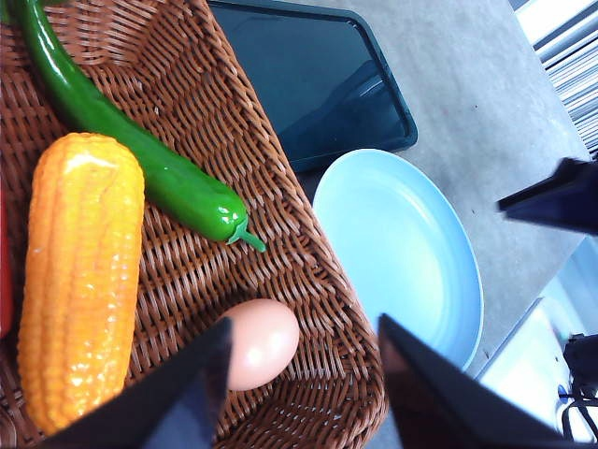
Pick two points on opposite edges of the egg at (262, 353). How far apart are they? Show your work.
True size ≈ 4.4 cm
Opposite edges: (259, 300), (265, 383)
Size in the image = √((265 - 259)² + (383 - 300)²) = 83 px
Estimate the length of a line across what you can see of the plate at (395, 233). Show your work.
True size ≈ 20.5 cm
Opposite edges: (354, 151), (464, 369)
Size in the image = √((464 - 354)² + (369 - 151)²) = 244 px
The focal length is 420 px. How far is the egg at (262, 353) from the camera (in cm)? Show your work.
Depth = focal length · true size / size in the image = 420 · 4.4 / 83 = 22.3 cm
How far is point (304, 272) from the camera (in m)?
0.256
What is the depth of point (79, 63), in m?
0.258
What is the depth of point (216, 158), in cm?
26.6
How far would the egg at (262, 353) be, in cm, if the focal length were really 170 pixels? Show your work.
Depth = focal length · true size / size in the image = 170 · 4.4 / 83 = 9.0 cm
